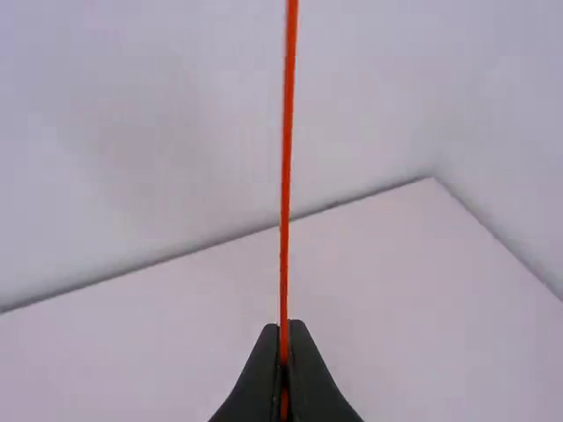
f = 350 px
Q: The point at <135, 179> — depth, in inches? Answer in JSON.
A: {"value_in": 14.1}
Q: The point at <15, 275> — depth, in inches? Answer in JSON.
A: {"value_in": 14.7}
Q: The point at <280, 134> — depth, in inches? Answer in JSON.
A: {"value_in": 16.1}
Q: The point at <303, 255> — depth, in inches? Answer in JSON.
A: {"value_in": 19.8}
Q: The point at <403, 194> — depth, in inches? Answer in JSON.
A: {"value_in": 24.6}
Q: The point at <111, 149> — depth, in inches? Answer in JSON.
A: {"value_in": 12.6}
